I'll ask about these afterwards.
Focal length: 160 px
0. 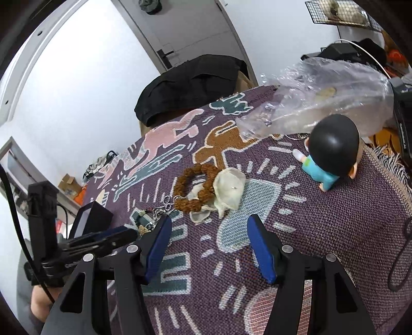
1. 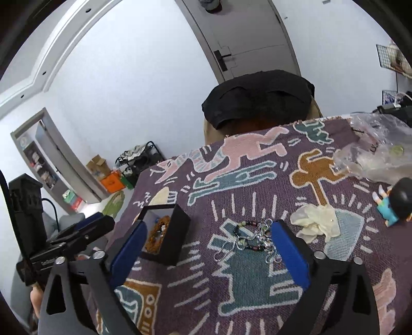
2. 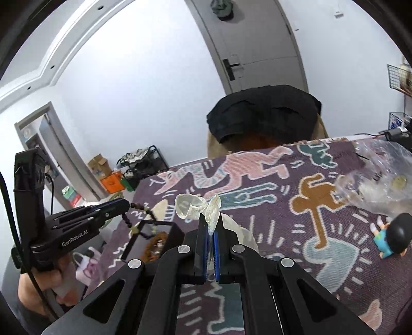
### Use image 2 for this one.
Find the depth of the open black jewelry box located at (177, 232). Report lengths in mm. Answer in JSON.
{"answer_mm": 309}

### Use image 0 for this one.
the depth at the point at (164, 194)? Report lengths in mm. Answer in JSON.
{"answer_mm": 288}

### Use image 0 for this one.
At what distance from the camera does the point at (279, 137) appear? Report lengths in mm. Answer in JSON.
{"answer_mm": 250}

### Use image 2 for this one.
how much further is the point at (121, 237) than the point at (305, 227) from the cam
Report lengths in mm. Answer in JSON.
{"answer_mm": 152}

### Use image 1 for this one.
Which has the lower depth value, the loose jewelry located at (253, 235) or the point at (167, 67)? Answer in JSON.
{"answer": "loose jewelry located at (253, 235)"}

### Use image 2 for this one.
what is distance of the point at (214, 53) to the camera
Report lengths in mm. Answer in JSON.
{"answer_mm": 1180}

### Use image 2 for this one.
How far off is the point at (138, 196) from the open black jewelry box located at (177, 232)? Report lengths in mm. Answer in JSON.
{"answer_mm": 310}

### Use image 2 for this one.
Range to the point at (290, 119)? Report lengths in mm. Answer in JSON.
{"answer_mm": 510}

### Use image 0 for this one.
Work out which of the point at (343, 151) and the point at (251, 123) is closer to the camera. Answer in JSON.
{"answer": "point at (343, 151)"}

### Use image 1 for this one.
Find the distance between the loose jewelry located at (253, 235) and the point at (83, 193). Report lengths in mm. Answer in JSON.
{"answer_mm": 3416}

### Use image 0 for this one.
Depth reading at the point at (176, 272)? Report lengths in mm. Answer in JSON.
{"answer_mm": 175}

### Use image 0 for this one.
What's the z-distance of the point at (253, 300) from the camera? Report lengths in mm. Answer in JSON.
{"answer_mm": 118}

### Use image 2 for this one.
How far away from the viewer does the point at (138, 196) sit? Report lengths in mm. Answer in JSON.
{"answer_mm": 544}

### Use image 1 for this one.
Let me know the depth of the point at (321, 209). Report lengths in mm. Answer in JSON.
{"answer_mm": 210}

